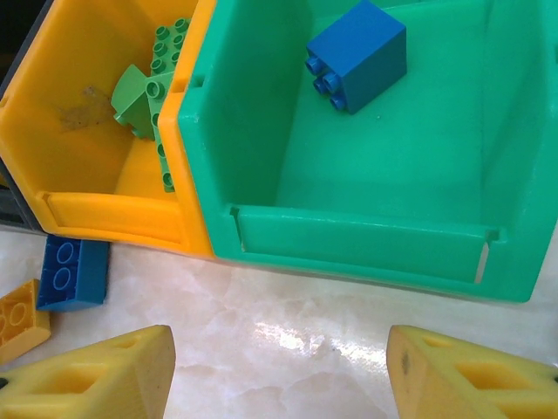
[request] To help a person at the camera spot the blue lego @ (74, 264), should I tell them it's right or left of the chunky blue brick @ (357, 58)?
a. right b. left
[reply] b
[request] If the left and right halves of the photo were swapped, would the part of the green container @ (427, 191) end up in the right half?
a. no b. yes
[reply] a
[request] Coming at the chunky blue brick @ (357, 58) from the same side as the blue lego @ (74, 264): is that the right or left in the camera image?
a. left b. right
[reply] a
[request] Which way should the camera turn, right or left, for the green container @ (427, 191) to leave the frame before whatever is at the centre of the current view does?
a. right b. left
[reply] b
